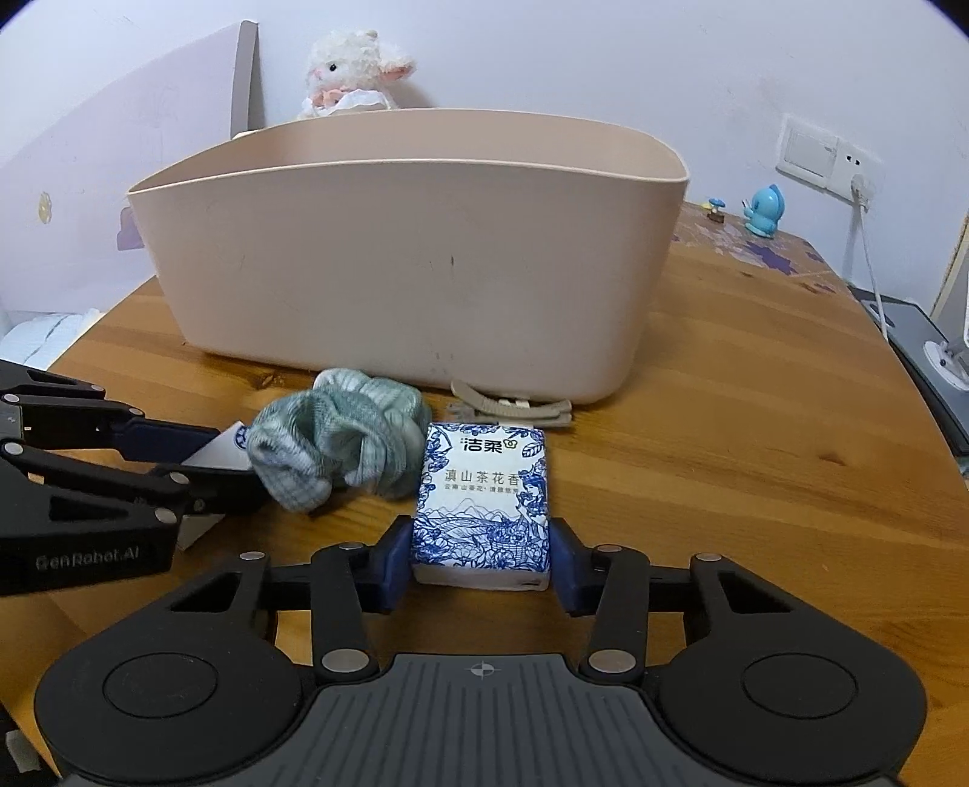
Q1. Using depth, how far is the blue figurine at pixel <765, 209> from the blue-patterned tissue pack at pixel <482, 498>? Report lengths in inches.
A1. approx 22.0 inches

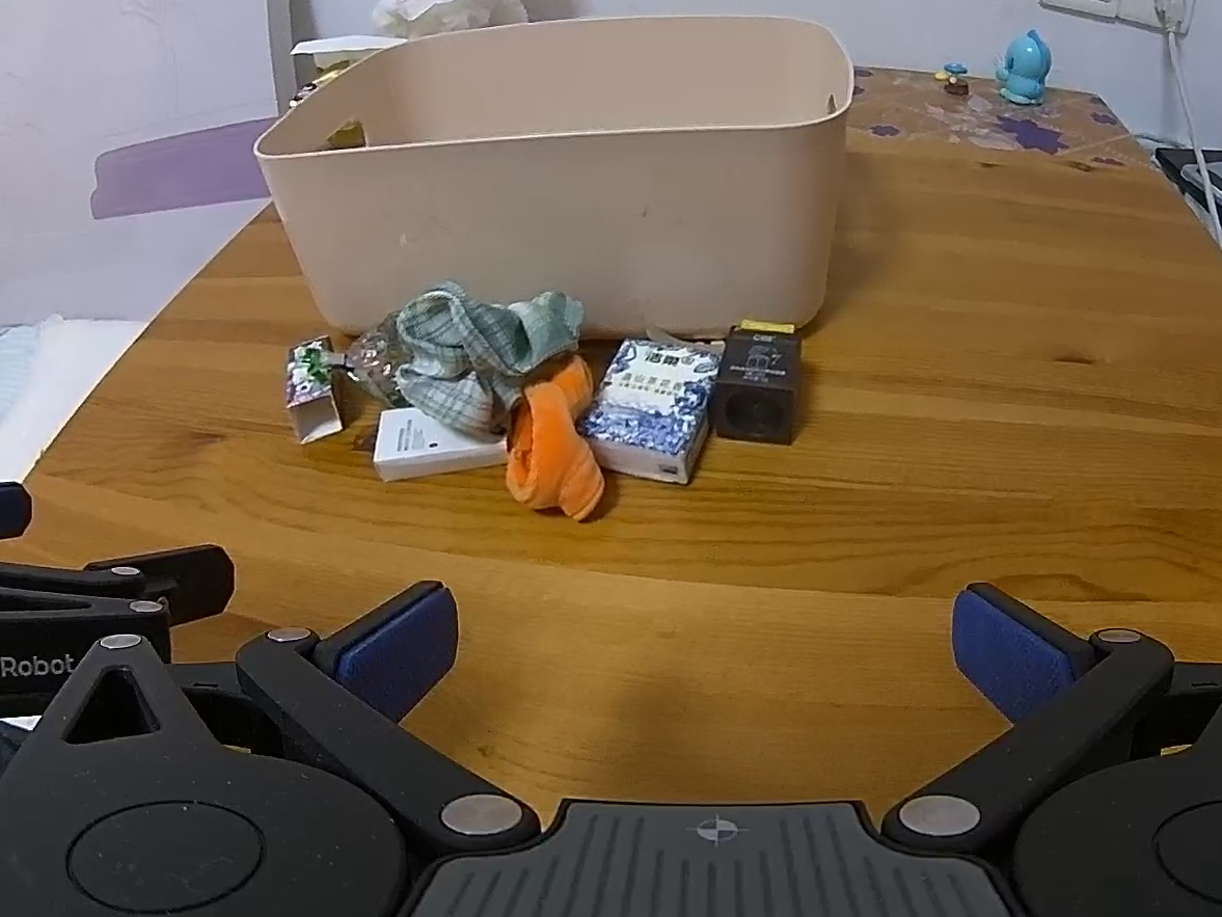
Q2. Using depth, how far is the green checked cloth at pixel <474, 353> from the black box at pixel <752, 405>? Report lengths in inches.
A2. approx 4.6 inches

